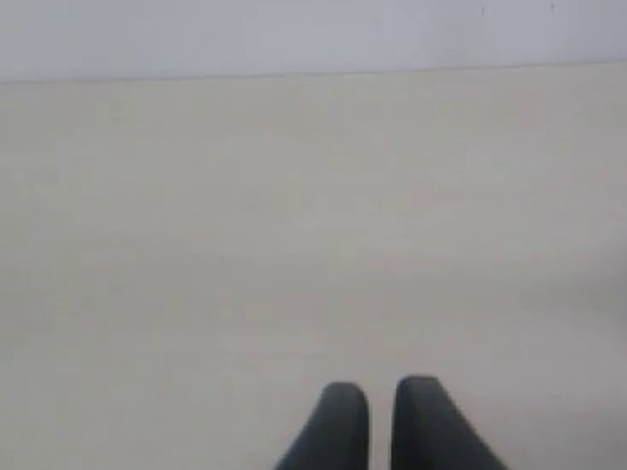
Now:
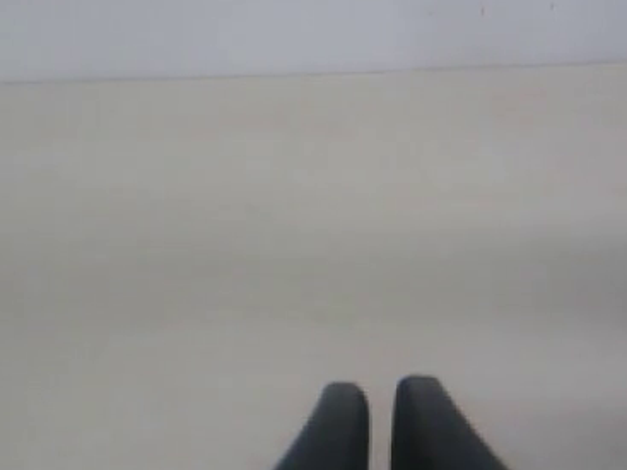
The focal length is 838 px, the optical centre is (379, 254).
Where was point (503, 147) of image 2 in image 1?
[501, 148]
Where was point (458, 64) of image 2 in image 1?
[457, 64]
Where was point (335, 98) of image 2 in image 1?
[334, 98]
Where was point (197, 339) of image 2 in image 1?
[195, 338]
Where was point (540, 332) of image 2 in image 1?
[539, 332]
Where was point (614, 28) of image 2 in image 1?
[612, 28]
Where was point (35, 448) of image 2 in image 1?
[33, 448]
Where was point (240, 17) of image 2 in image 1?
[238, 17]
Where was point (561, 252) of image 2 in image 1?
[560, 252]
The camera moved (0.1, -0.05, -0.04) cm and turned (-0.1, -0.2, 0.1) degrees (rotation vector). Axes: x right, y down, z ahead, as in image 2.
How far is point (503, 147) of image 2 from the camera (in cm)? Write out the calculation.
Same point in image 1: (501, 148)
Lens distortion: small
With the camera's turn undone = (501, 148) rotated by (0.1, 0.2, -0.1) degrees = (504, 146)
Parallax in x = 504 - 503 = 1 px, too small to triangulate
Depth by eye: about 54.0 cm
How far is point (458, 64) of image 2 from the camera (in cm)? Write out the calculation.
Same point in image 1: (457, 64)
Lens distortion: small
With the camera's turn undone = (457, 64) rotated by (0.1, 0.2, -0.1) degrees = (460, 62)
Parallax in x = 460 - 458 = 2 px, too small to triangulate
Depth by eye: about 64.3 cm
